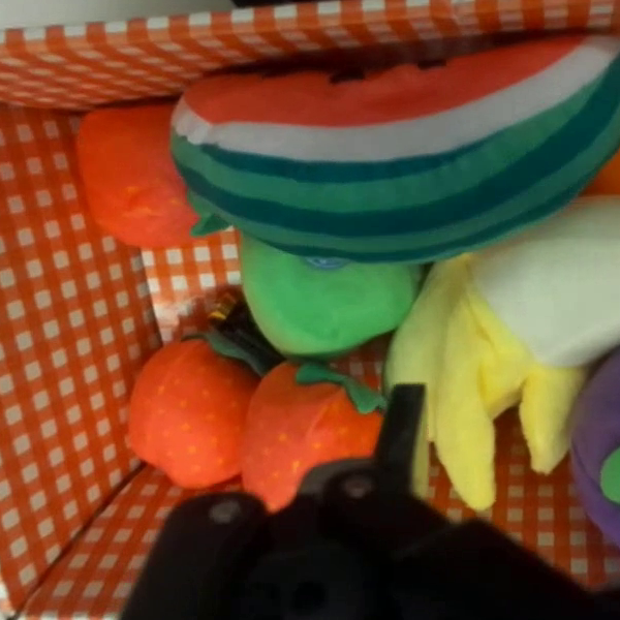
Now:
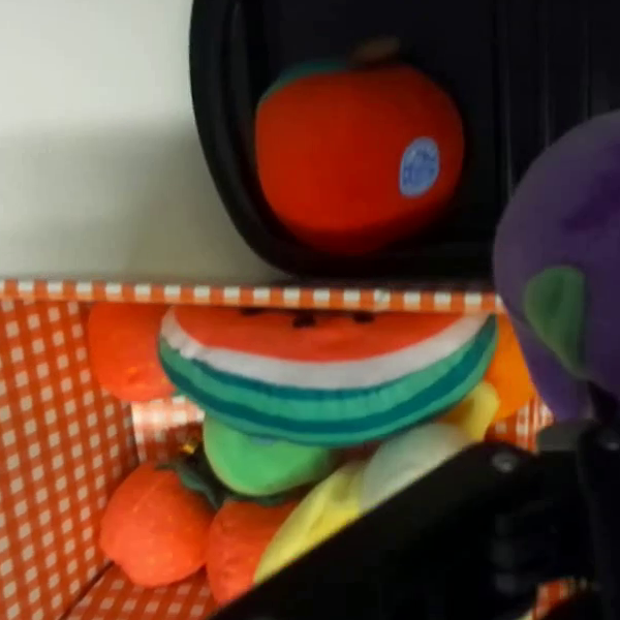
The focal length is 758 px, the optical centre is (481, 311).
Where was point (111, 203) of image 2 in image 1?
[94, 8]
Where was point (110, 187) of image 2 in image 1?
out of view
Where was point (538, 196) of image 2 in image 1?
moved
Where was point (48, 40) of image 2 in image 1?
out of view
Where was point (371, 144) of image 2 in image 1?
out of view
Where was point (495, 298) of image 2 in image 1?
out of view
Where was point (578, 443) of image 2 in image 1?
on the gripper
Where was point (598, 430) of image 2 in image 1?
on the gripper
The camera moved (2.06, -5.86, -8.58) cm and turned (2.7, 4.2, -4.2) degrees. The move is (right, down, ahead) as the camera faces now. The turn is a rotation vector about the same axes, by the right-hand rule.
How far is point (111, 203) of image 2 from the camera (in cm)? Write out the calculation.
Same point in image 1: (94, 8)
Lens distortion: small
Without the rotation = (94, 8) rotated by (-2.7, -4.2, 4.2) degrees = (52, 8)
Disparity in y = 8 − 203 = -195 px
Pixels from centre = 8 − 311 = -303 px
Depth = (focal length × move down − pixels from centre × move ahead) ÷ disparity = (758 × (-5.86) − (-303) × (-8.58)) ÷ (-195) = (-4441.88 − 2599.74) ÷ (-195) = -7041.62 ÷ (-195) = 36.1 cm
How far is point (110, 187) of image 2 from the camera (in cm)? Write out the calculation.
Same point in image 1: out of view, so can't triangulate
Estimated depth ≈ 36.0 cm
